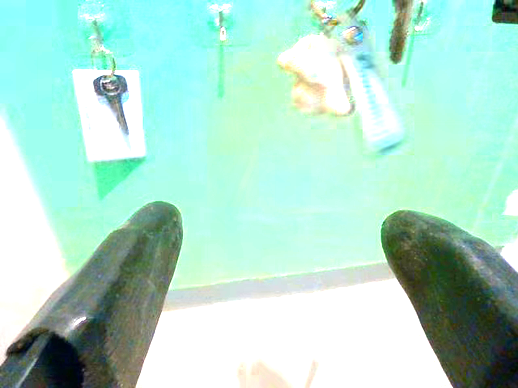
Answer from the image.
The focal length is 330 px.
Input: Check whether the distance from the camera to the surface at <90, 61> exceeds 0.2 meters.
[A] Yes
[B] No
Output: [A] Yes
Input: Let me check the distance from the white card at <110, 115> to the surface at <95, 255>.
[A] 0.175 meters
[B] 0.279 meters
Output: [B] 0.279 meters
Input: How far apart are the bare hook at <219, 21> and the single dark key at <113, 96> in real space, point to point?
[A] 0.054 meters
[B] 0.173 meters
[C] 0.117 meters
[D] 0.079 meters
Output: [C] 0.117 meters
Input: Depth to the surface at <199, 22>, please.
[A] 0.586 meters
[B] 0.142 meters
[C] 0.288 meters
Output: [C] 0.288 meters
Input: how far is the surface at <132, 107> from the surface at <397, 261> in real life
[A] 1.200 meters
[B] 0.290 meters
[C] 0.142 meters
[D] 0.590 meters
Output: [B] 0.290 meters
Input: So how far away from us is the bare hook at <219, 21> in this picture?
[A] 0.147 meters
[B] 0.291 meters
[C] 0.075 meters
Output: [B] 0.291 meters
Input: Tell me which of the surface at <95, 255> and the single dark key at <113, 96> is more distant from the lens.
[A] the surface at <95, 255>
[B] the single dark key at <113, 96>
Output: [B] the single dark key at <113, 96>
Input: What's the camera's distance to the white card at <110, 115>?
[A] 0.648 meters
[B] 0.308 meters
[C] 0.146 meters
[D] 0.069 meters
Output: [B] 0.308 meters
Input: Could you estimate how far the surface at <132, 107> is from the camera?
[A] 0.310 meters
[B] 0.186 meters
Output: [A] 0.310 meters
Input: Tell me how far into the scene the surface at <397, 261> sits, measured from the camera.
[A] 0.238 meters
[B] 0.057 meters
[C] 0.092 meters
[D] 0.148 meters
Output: [C] 0.092 meters
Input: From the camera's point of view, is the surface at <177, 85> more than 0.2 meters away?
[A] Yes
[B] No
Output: [A] Yes
